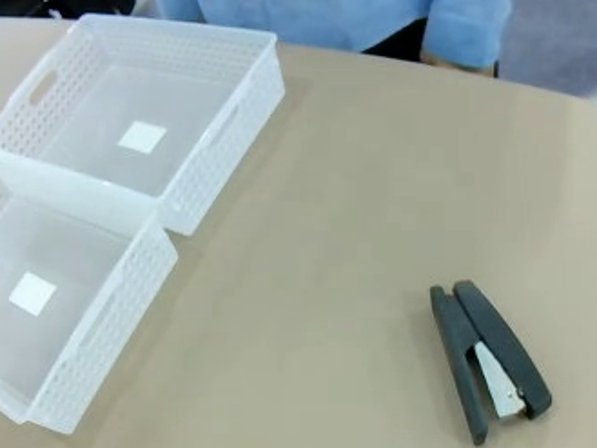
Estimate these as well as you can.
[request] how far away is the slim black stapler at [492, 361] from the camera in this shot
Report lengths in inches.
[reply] 17.7 inches
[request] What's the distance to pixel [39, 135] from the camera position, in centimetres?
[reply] 74.1 centimetres
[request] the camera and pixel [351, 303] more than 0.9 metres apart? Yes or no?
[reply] No
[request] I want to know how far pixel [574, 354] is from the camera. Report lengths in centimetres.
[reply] 45.7 centimetres
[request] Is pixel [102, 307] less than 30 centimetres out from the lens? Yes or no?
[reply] No
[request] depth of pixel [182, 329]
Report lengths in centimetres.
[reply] 56.2 centimetres
